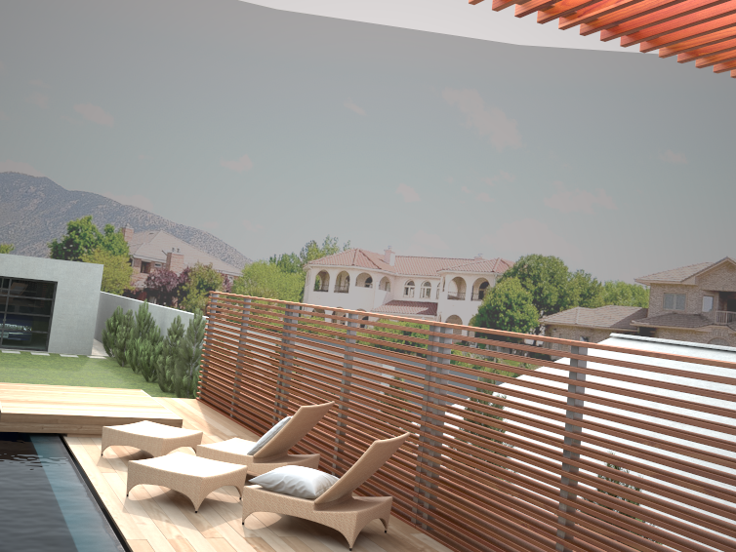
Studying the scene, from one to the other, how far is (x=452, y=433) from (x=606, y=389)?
1858mm

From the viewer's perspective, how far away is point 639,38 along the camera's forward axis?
11.8 feet

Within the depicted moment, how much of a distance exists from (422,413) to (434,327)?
74 centimetres

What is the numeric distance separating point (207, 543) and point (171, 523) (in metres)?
0.56

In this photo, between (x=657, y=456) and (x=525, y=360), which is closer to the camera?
(x=657, y=456)

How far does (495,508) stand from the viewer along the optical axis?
6.49 m

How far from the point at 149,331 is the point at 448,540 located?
16.9 m

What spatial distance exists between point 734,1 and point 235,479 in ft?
19.3

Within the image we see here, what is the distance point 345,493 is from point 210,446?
2037 millimetres

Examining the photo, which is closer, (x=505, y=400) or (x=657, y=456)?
(x=657, y=456)

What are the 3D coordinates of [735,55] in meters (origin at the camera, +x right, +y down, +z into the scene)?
(1.60, -0.96, 3.68)

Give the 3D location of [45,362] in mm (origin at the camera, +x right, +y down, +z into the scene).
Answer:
(-8600, 2281, 23247)

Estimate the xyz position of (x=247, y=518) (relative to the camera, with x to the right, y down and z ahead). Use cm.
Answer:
(-99, 197, 724)

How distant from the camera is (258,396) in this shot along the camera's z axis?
11.6m

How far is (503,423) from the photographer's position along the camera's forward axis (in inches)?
260

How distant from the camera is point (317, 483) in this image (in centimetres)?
701

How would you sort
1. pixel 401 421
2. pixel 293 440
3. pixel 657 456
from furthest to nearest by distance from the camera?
pixel 293 440 > pixel 401 421 > pixel 657 456

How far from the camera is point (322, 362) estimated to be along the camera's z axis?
964cm

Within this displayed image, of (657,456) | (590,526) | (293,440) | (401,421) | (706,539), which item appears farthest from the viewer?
(293,440)

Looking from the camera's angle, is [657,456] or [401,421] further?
[401,421]

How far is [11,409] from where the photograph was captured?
9.80 meters

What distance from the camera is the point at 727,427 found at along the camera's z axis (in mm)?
4682

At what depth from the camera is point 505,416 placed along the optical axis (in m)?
6.48
